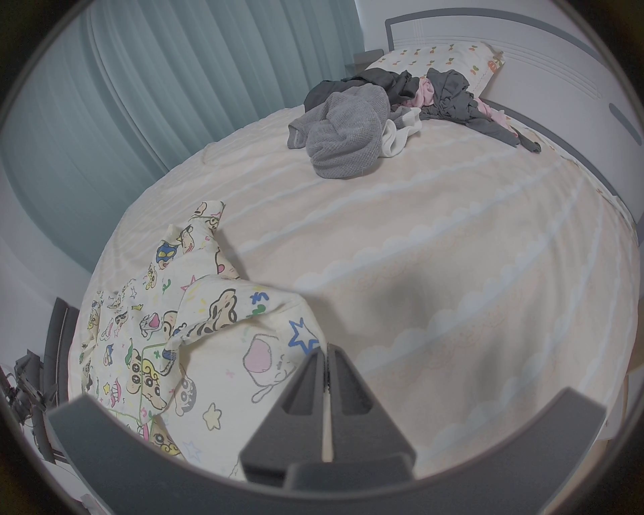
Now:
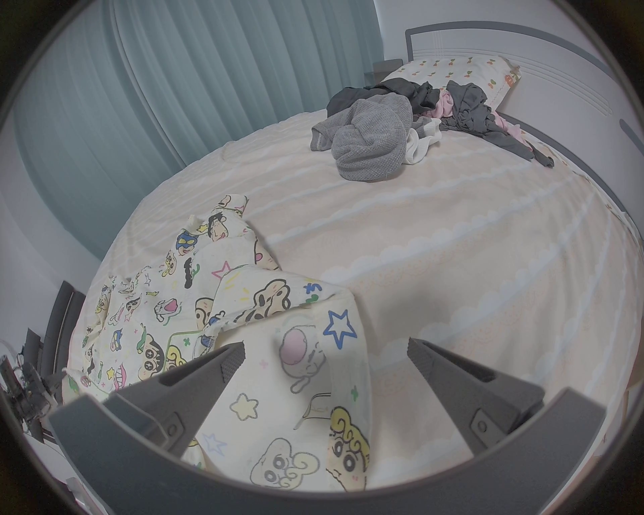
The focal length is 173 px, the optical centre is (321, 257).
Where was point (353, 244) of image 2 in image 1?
[325, 248]
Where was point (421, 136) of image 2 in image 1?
[399, 127]
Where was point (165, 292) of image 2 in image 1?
[148, 306]
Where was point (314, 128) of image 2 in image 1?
[291, 125]
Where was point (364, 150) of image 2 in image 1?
[336, 146]
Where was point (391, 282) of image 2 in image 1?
[365, 286]
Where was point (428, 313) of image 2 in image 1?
[404, 319]
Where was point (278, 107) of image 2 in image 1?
[259, 104]
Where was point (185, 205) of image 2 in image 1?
[167, 213]
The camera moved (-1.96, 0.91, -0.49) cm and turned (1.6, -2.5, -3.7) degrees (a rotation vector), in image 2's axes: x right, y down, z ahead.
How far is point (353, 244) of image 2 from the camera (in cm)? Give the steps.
Same point in image 1: (325, 248)
Lens distortion: small
Corrected for the turn = (325, 248) rotated by (-1.6, 2.5, 3.7) degrees = (333, 253)
Shift in x = 333 - 353 = -20 px
Pixels from centre = 333 - 321 = 12 px
Depth = (focal length * move right - pixels from centre * move ahead) / shift = (173 * (-1.96) - 12 * (-0.49)) / (-20) = (-339.08 - (-5.88)) / (-20) = -333.2 / (-20) = 16.7 cm
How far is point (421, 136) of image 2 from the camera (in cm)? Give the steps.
Same point in image 1: (399, 127)
Lens distortion: too large to triangulate
Depth by eye: about 26.2 cm
